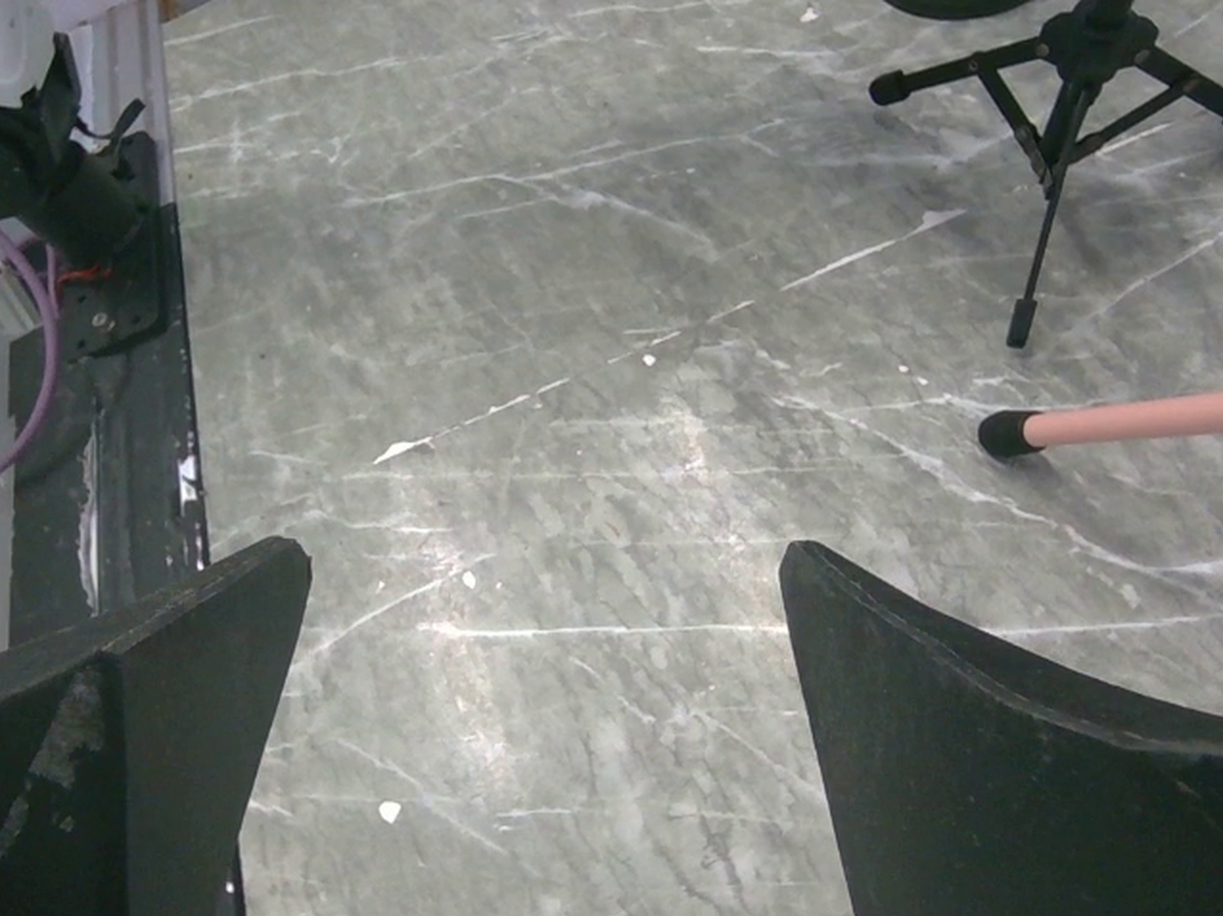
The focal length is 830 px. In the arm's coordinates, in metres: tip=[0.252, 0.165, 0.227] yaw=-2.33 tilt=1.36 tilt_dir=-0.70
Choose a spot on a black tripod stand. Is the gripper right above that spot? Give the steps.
Black tripod stand: at (1070, 46)
Going straight down, the gripper lands at: (692, 748)
Offset right in the image ≈ 0.185 m
Offset up in the image ≈ 0.258 m
Image right, in the arm's axes = (cos(yaw), sin(yaw)) = (cos(-2.33), sin(-2.33)) = (-0.688, -0.725)
Image up, in the arm's axes = (-sin(yaw), cos(yaw)) = (0.725, -0.688)
Move = offset right × image right + offset up × image up = 0.185 × (-0.688, -0.725) + 0.258 × (0.725, -0.688) = (0.060, -0.312) m
New position = tip + move = (0.252, 0.165) + (0.060, -0.312) = (0.312, -0.147) m
Length of the move = √(0.060² + (-0.312)²) = 0.318 m
Lined up (within 0.02 m)? 0.318 ≥ 0.02, so no
